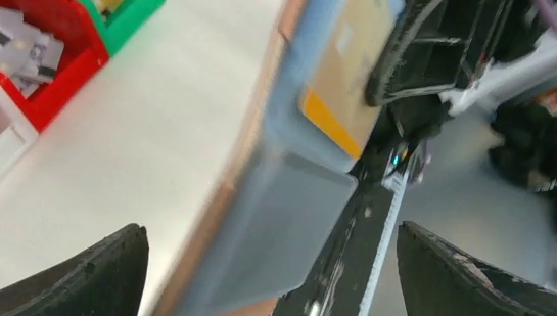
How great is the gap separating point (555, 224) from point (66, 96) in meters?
0.89

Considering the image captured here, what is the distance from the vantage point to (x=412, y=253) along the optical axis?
13.0 centimetres

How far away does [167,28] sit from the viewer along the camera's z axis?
0.58 m

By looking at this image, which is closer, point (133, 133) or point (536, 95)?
point (133, 133)

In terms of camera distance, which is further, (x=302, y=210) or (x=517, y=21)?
(x=517, y=21)

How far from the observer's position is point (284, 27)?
0.13m

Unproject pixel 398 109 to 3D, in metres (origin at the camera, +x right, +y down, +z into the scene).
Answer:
(0.162, -0.065, 0.604)

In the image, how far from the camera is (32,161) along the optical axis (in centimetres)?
44.3

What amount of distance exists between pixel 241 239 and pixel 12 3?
1.567 ft

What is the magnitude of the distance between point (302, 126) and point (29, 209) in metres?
0.39

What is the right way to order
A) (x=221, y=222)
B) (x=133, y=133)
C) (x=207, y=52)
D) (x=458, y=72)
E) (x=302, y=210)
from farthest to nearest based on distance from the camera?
(x=207, y=52) → (x=133, y=133) → (x=458, y=72) → (x=302, y=210) → (x=221, y=222)

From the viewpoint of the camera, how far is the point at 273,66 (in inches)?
4.95

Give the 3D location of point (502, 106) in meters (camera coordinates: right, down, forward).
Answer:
(0.452, -0.103, 0.895)

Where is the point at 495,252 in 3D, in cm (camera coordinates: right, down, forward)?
(36.8, 16.0, 74.3)

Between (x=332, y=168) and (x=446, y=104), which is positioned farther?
(x=446, y=104)

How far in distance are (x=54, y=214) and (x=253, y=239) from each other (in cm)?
37.5

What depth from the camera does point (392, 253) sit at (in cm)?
62.9

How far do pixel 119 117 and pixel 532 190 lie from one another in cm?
76.0

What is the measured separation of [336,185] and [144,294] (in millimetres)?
340

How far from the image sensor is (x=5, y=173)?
1.401 ft

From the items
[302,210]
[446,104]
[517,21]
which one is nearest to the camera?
[302,210]

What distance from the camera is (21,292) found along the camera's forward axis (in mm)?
88

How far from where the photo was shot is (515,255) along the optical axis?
2.515 ft
